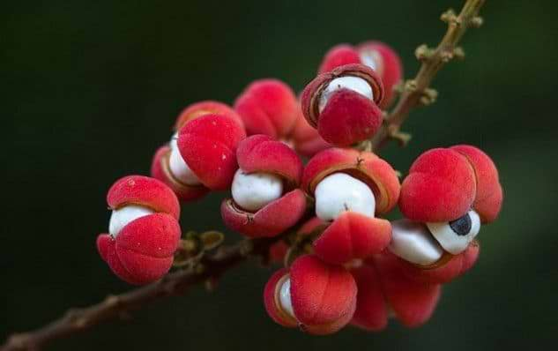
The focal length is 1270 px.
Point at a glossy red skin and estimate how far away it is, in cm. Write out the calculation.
Position in the image: (451, 186)
Endpoints: (401, 192), (498, 180)
Span in pixels = √((498 - 401)² + (192 - 180)²) = 98 px
True span ≈ 1.8 cm
Depth = focal length · true span / span in pixels = 1270 · 1.8 / 98 = 23.3 cm
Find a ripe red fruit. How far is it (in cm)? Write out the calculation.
Position in the image: (446, 212)
Endpoints: (420, 280), (469, 145)
Span in pixels = √((469 - 420)² + (280 - 145)²) = 144 px
True span ≈ 2.7 cm
Depth = focal length · true span / span in pixels = 1270 · 2.7 / 144 = 23.8 cm
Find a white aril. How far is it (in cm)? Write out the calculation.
Position in the image: (343, 197)
Endpoints: (316, 197), (375, 198)
Span in pixels = √((375 - 316)² + (198 - 197)²) = 59 px
True span ≈ 1.1 cm
Depth = focal length · true span / span in pixels = 1270 · 1.1 / 59 = 23.7 cm
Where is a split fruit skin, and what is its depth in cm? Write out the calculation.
Position in the image: (142, 232)
Endpoints: (136, 284), (148, 177)
Span in pixels = √((148 - 136)² + (284 - 177)²) = 108 px
True span ≈ 2.0 cm
Depth = focal length · true span / span in pixels = 1270 · 2.0 / 108 = 23.5 cm
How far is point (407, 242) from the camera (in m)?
0.240
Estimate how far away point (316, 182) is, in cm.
23.4
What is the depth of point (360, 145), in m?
0.240
